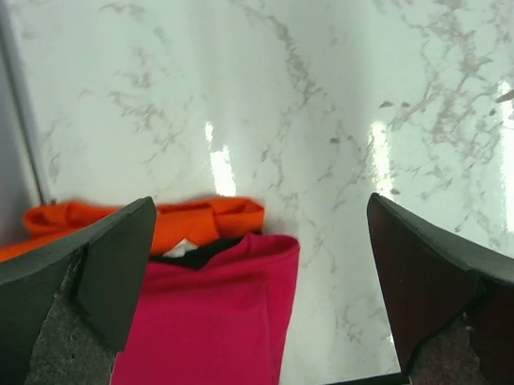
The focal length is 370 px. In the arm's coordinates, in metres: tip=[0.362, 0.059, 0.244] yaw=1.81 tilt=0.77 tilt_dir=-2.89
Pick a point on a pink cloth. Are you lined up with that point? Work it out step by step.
Pink cloth: pixel (211, 324)
Spot straight below the gripper: (264, 154)
Gap right in the image ≈ -0.046 m
Gap up in the image ≈ -0.144 m
Image right, in the arm's axes = (cos(yaw), sin(yaw)) = (cos(1.81), sin(1.81)) = (-0.237, 0.972)
Image up, in the arm's axes = (-sin(yaw), cos(yaw)) = (-0.972, -0.237)
Move = gap right × image right + gap up × image up = -0.046 × (-0.237, 0.972) + (-0.144) × (-0.972, -0.237) = (0.151, -0.011) m
Target = tip + move = (0.362, 0.059) + (0.151, -0.011) = (0.513, 0.048) m
Length of the move = √(0.151² + (-0.011)²) = 0.151 m
Lined up (within 0.02 m)? 0.151 ≥ 0.02, so no
